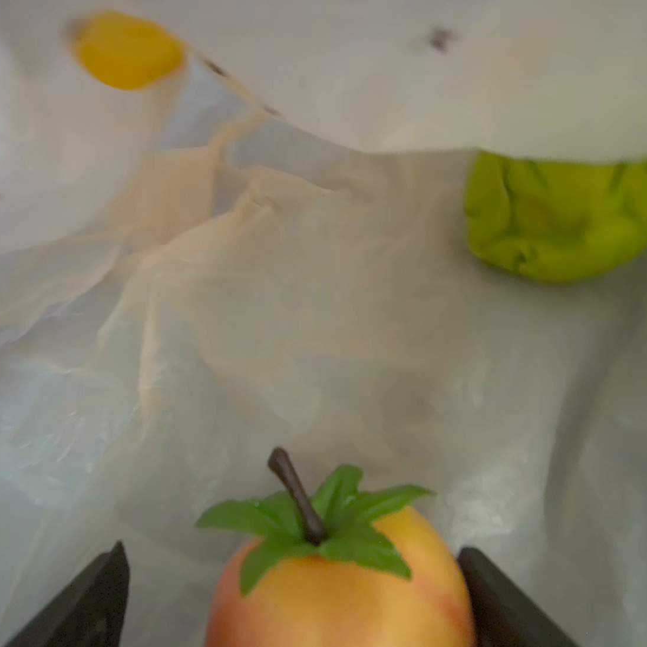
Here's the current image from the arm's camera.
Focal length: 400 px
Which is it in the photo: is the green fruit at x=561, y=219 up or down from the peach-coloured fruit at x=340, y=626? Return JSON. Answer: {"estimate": "up"}
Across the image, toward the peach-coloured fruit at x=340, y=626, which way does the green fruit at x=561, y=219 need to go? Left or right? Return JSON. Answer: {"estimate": "left"}
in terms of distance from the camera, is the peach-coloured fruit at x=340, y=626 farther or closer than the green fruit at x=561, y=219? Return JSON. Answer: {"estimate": "closer"}
